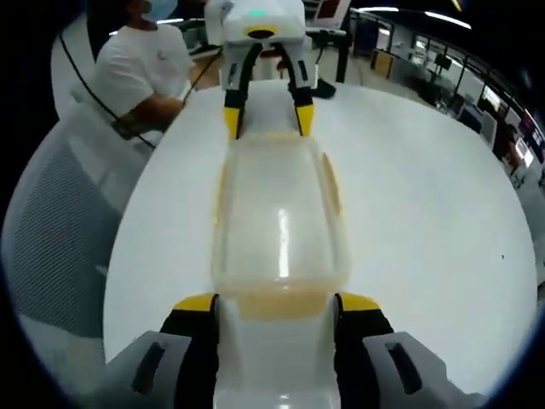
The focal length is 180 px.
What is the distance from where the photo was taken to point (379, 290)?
12.1 centimetres

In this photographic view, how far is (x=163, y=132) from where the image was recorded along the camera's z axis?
45.4 cm

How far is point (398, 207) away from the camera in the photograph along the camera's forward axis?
163mm

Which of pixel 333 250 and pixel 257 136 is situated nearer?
pixel 333 250

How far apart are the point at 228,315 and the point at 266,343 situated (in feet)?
0.117

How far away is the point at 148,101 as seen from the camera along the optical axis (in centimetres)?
37.0

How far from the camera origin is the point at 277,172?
0.601ft

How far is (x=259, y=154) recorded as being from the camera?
0.198 m

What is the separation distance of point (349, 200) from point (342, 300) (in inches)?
4.16

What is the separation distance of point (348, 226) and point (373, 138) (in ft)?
0.541

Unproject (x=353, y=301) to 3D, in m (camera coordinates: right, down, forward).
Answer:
(0.046, 0.054, 0.088)

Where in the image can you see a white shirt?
(145,65)

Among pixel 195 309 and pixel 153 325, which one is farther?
pixel 153 325

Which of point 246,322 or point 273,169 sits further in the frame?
point 273,169

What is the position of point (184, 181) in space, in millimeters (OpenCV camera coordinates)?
(-106, -33, 189)

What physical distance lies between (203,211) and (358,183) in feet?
0.535

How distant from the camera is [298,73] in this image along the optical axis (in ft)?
0.501

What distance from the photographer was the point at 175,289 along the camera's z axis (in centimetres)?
12.6
